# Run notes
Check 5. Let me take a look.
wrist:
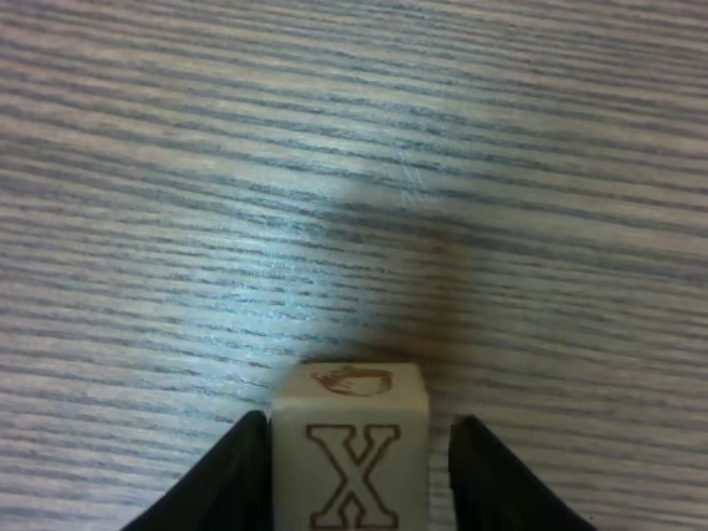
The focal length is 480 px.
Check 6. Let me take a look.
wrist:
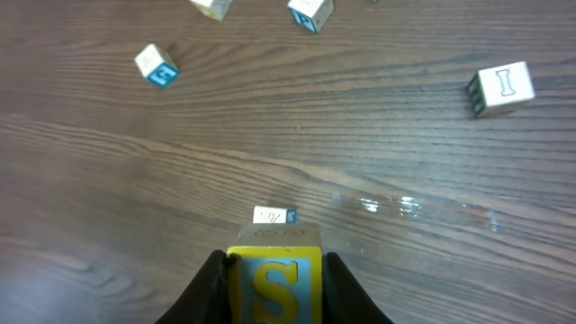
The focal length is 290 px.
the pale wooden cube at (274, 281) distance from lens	3.3 inches
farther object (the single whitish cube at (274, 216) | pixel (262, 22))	pixel (262, 22)
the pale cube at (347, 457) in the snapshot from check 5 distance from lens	3.3 inches
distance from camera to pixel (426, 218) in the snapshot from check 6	9.7 inches
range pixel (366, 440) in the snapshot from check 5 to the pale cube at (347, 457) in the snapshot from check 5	0.2 inches
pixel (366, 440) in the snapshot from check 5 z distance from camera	3.3 inches
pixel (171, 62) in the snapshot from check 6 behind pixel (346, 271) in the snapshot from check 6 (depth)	10.3 inches
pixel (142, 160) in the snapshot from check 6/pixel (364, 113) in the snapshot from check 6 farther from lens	pixel (142, 160) in the snapshot from check 6
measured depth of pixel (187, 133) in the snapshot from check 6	13.1 inches
